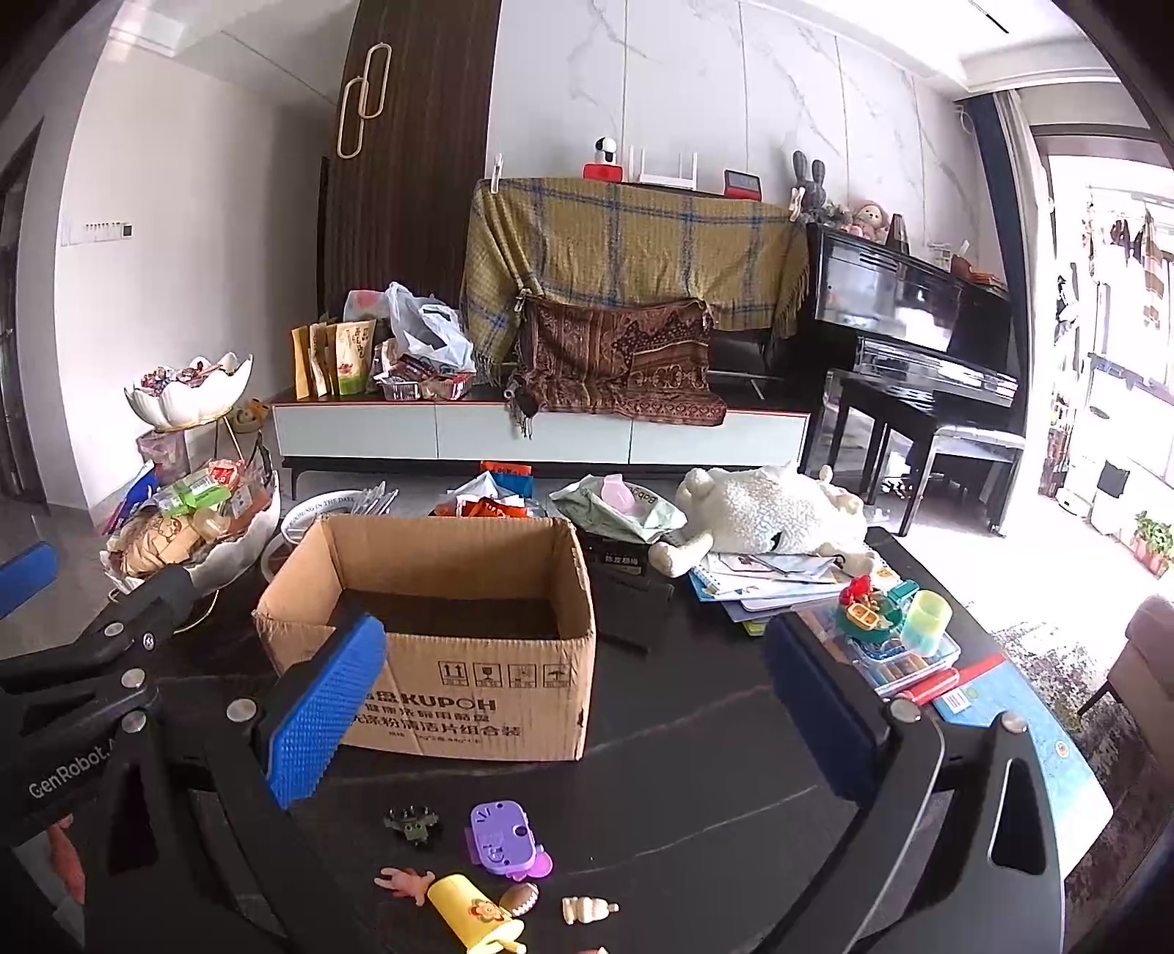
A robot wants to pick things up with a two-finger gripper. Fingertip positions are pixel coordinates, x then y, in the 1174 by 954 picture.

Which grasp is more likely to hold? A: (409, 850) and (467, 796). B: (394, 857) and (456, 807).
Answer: B

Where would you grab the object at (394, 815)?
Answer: [[371, 830], [456, 815]]

